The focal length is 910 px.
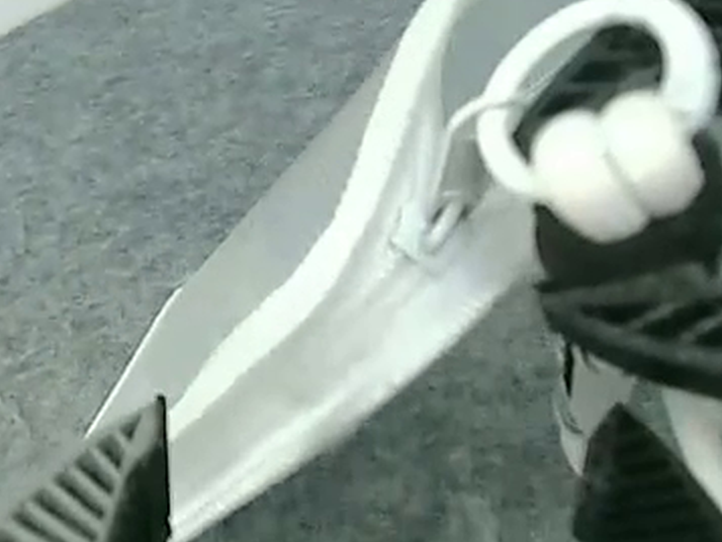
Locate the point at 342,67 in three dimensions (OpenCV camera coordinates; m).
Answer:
(-0.008, -0.086, 0.386)

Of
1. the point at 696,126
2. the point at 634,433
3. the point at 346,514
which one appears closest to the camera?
the point at 696,126

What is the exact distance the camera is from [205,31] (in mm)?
414

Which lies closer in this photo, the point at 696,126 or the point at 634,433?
the point at 696,126

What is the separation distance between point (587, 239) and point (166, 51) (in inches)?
13.87

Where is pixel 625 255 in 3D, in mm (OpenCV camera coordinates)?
(24, -1, 87)

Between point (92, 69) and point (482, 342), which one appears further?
point (92, 69)

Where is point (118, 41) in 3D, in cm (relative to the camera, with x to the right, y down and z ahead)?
(-11.3, -10.7, 41.7)

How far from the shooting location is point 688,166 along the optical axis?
0.270 ft

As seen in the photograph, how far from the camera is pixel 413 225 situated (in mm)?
122

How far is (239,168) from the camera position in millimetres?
355

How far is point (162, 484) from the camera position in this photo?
4.47 inches

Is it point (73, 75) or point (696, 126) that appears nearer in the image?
point (696, 126)

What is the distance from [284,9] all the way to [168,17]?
5.5 cm

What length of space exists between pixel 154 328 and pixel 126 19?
0.189 meters

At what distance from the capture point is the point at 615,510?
0.100 metres

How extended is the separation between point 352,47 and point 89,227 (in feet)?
0.451

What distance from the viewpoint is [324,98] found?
14.78 inches

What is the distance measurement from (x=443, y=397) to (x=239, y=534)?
0.244ft

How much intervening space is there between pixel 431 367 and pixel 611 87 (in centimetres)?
20.7

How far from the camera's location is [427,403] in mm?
284

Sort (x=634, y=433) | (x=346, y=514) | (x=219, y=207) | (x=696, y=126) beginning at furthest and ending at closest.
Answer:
(x=219, y=207), (x=346, y=514), (x=634, y=433), (x=696, y=126)

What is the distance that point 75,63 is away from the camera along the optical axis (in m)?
0.410
